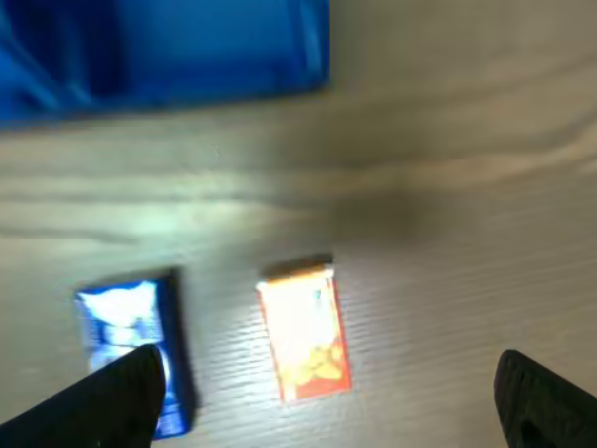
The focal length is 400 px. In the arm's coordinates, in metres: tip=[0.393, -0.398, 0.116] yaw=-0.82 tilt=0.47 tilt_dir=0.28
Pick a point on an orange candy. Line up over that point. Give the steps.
Orange candy: at (302, 335)
Going straight down, the gripper lands at: (287, 286)
Gap right in the picture ≈ 0.007 m
Gap up in the picture ≈ -0.025 m
Picture right, in the arm's axes = (cos(yaw), sin(yaw)) = (cos(-0.82), sin(-0.82)) = (0.682, -0.731)
Picture up, in the arm's axes = (-sin(yaw), cos(yaw)) = (0.731, 0.682)
Move = gap right × picture right + gap up × picture up = 0.007 × (0.682, -0.731) + (-0.025) × (0.731, 0.682) = (-0.014, -0.022) m
Goal = tip + move = (0.393, -0.398) + (-0.014, -0.022) = (0.379, -0.420) m
Length of the move = √((-0.014)² + (-0.022)²) = 0.026 m
Lined up already (within 0.02 m)? 0.026 ≥ 0.02, so no
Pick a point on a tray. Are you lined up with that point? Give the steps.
Tray: at (131, 50)
Going straight down, the gripper lands at: (287, 286)
Gap right in the picture ≈ -0.076 m
Gap up in the picture ≈ 0.115 m
Picture right, in the arm's axes = (cos(yaw), sin(yaw)) = (cos(-0.82), sin(-0.82)) = (0.682, -0.731)
Picture up, in the arm's axes = (-sin(yaw), cos(yaw)) = (0.731, 0.682)
Move = gap right × picture right + gap up × picture up = -0.076 × (0.682, -0.731) + 0.115 × (0.731, 0.682) = (0.032, 0.134) m
Goal = tip + move = (0.393, -0.398) + (0.032, 0.134) = (0.425, -0.264) m
Length of the move = √(0.032² + 0.134²) = 0.138 m
Lined up (within 0.02 m)? 0.138 ≥ 0.02, so no
